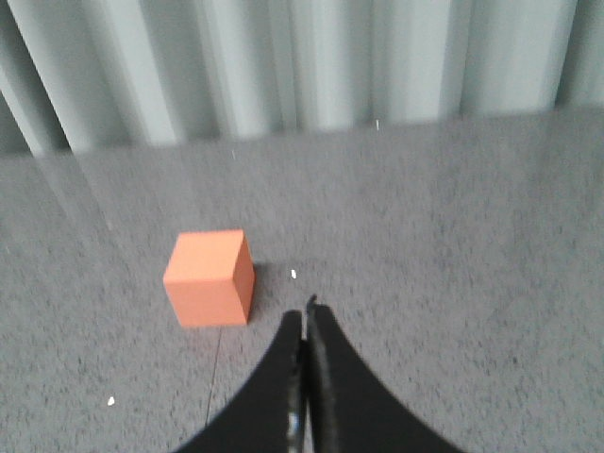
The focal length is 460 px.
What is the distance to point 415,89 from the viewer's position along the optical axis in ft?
2.201

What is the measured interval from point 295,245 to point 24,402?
0.273 meters

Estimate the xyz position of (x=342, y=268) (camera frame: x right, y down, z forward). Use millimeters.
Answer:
(43, 52, 459)

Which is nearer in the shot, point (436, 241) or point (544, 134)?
point (436, 241)

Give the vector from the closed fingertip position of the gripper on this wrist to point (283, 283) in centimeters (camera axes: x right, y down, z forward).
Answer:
(-1.8, 3.4, 33.5)

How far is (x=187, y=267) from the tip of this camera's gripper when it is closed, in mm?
294

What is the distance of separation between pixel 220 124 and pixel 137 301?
1.163 feet

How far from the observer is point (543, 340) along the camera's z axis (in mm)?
376

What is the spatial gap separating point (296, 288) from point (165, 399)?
149 mm

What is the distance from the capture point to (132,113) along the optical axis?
70.8 cm

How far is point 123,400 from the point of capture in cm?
36.8

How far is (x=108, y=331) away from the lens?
0.426 meters

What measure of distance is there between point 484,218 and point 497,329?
0.149 metres

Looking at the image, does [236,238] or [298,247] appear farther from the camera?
[298,247]

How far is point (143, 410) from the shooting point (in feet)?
1.184

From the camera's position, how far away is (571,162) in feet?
1.856

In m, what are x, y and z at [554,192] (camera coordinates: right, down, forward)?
(0.285, -0.025, 0.522)

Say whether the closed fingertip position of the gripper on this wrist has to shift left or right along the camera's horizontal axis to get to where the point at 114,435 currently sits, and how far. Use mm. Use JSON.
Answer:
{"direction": "left", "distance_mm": 139}

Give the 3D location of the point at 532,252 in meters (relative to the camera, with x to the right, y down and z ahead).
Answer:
(0.226, 0.036, 0.453)

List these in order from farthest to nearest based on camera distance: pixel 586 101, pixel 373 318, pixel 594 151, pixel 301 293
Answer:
pixel 586 101 > pixel 594 151 > pixel 301 293 > pixel 373 318

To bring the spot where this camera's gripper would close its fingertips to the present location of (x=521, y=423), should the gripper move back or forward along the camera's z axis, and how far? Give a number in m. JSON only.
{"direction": "forward", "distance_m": 0.209}

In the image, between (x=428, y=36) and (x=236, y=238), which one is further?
(x=428, y=36)

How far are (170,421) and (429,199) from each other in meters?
0.351

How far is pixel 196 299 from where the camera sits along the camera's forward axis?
39.6 cm

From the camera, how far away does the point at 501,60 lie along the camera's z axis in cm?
65.3

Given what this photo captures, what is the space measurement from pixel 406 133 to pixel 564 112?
228 millimetres

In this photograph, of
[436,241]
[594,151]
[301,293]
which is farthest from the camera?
[594,151]
